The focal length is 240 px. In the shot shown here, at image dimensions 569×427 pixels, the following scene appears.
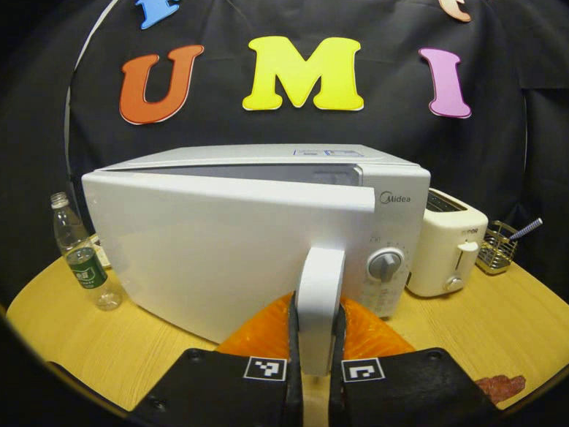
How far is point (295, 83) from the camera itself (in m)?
0.547

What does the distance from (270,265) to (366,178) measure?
0.363 feet

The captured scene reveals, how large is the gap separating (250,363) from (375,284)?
19.6cm

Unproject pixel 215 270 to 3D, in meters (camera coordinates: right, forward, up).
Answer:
(-0.056, 0.176, -0.051)

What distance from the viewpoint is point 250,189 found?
0.147 meters

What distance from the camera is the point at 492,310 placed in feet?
0.760

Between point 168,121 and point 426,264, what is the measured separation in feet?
2.345

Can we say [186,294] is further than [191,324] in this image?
No

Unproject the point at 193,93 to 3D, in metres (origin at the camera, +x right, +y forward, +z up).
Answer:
(-0.274, 0.544, 0.373)

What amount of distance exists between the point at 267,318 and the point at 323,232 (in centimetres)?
6.7

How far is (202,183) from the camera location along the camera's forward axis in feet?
0.520

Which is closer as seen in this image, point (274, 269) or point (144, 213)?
point (274, 269)

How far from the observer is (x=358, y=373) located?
0.065 meters

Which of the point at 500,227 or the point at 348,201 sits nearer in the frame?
the point at 348,201

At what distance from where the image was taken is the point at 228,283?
17.8 centimetres

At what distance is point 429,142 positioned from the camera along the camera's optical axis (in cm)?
56.4

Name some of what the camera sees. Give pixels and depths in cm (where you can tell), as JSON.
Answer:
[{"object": "wire basket", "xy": [497, 248]}, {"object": "door handle", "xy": [320, 298], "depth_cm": 12.0}, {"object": "wooden bench", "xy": [513, 335]}, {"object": "cream toaster", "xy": [447, 243], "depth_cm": 25.2}, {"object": "white microwave oven", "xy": [264, 225], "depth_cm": 14.7}]

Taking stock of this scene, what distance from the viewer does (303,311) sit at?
0.397ft
